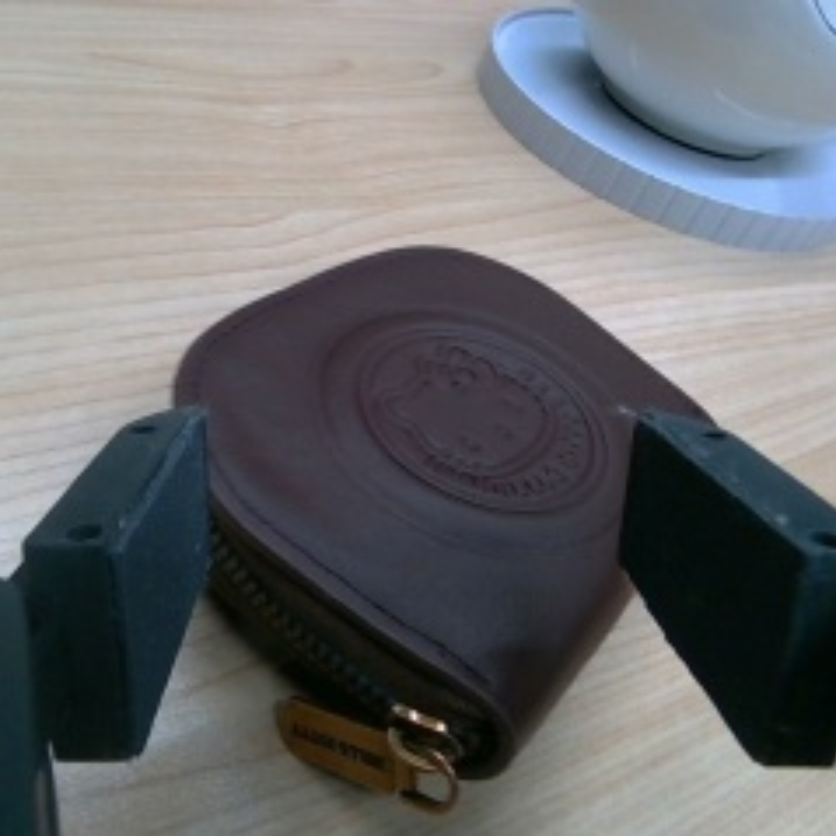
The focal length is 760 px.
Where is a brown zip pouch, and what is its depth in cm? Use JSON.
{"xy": [421, 397], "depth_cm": 14.2}
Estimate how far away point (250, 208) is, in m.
0.22
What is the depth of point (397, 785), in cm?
11.1
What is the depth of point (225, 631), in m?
0.14
